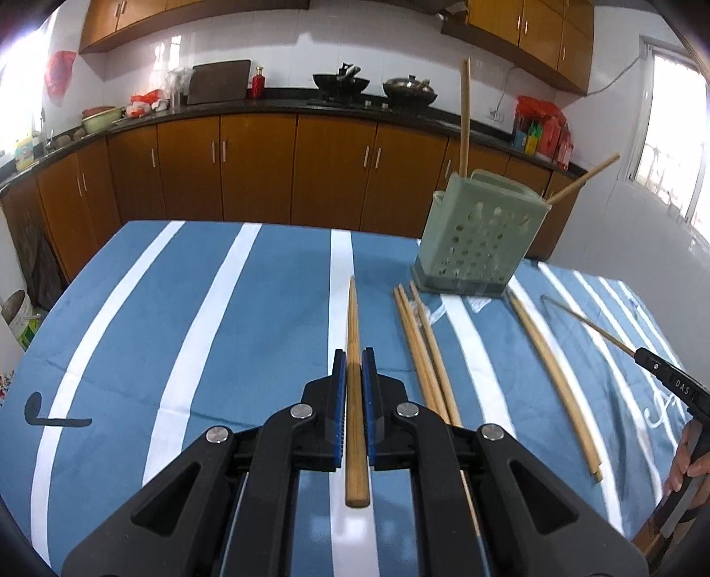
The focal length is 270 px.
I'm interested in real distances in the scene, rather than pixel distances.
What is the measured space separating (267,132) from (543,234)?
1913 millimetres

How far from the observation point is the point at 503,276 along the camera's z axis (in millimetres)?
317

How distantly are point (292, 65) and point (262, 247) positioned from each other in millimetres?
1689

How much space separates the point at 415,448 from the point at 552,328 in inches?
14.14

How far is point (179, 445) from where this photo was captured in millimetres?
142

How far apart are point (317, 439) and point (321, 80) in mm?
1589

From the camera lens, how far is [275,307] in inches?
10.55

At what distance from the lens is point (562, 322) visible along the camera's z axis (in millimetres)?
320

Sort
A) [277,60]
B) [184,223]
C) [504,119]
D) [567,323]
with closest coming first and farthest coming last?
[567,323] → [184,223] → [277,60] → [504,119]

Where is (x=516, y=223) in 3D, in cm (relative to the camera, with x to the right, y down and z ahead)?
(18.3, -7.3, 26.3)

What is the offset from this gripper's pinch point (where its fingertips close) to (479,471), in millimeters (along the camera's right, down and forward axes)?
(33, 13, -76)

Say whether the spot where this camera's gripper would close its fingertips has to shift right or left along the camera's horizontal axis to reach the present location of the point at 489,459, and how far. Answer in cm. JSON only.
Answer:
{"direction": "right", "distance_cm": 3.4}

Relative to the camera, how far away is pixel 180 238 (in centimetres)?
33.5

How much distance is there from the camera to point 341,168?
1.281m

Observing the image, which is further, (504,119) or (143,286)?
(504,119)

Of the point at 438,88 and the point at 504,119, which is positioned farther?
the point at 504,119

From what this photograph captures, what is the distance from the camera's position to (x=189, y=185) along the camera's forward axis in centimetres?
120.5

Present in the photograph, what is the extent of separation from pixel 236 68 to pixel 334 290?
1.831 metres

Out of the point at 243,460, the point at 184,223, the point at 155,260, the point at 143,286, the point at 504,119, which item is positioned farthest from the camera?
the point at 504,119

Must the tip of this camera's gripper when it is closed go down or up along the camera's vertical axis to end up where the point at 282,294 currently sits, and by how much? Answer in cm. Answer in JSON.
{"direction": "up", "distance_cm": 2.9}

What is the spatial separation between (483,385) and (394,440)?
0.202 meters

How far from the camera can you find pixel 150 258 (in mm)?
292

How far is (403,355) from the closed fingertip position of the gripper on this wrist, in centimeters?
12.7

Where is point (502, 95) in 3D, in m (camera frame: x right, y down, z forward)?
(1.137, -1.469, 1.469)

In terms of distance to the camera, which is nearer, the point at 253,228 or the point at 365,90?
the point at 253,228

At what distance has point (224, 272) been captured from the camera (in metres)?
0.295

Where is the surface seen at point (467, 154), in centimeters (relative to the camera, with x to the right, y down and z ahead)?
(10.2, -12.0, 21.0)
